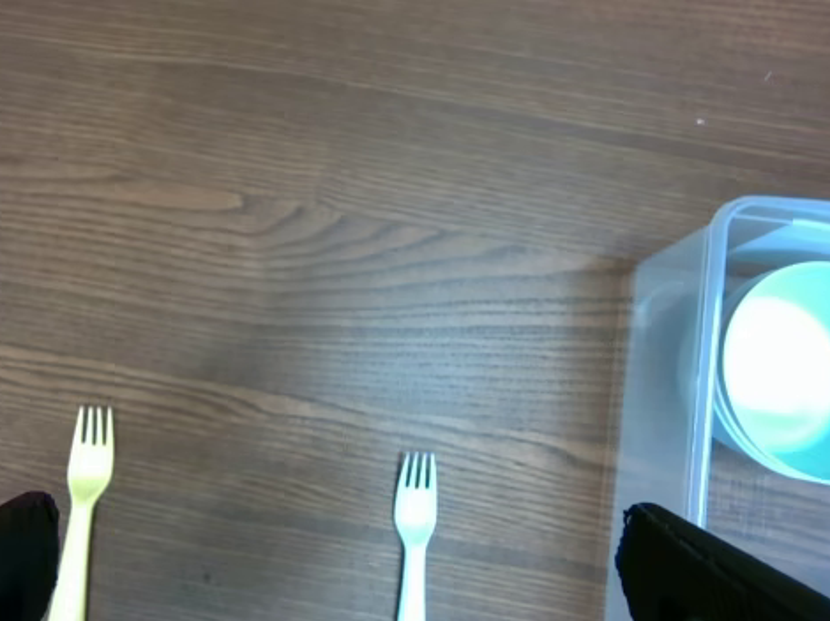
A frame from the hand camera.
- which direction should the robot hand go, and how much, to face the container near (822, 530) straight on
Answer in a sentence.
- Shift 0.304 m right and 0.206 m down.
- how far is the container near (822, 530) in front of gripper along the direction its pointing
Tell me briefly.
- About 0.194 m.
